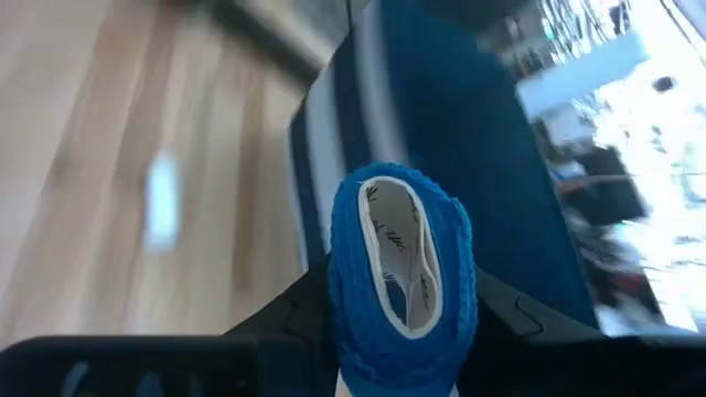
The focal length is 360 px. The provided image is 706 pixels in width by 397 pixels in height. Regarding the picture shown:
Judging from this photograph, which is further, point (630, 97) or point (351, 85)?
point (630, 97)

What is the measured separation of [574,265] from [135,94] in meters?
0.548

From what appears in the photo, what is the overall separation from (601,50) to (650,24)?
1.389 feet

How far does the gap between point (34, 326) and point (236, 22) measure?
46.4cm

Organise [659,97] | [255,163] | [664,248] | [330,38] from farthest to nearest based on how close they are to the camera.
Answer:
[659,97], [664,248], [330,38], [255,163]

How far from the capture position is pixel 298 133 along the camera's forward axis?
47.5cm

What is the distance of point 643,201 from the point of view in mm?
2673

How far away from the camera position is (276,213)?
1.588 feet

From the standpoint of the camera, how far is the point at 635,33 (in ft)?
9.969

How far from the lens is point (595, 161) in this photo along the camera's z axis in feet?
9.621

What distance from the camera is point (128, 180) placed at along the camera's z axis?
0.339 m

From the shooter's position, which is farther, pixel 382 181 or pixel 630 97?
pixel 630 97

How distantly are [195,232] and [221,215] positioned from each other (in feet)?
0.129

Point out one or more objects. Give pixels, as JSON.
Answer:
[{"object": "navy striped bin", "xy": [463, 143]}, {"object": "blue bandage roll", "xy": [403, 265]}]

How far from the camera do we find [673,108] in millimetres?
2795

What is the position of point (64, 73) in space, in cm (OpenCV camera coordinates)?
(-26.8, -11.7, 32.5)

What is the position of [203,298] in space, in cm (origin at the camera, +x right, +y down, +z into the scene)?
(-15.4, 10.0, 36.0)

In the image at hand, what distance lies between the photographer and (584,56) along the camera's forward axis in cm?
313.8
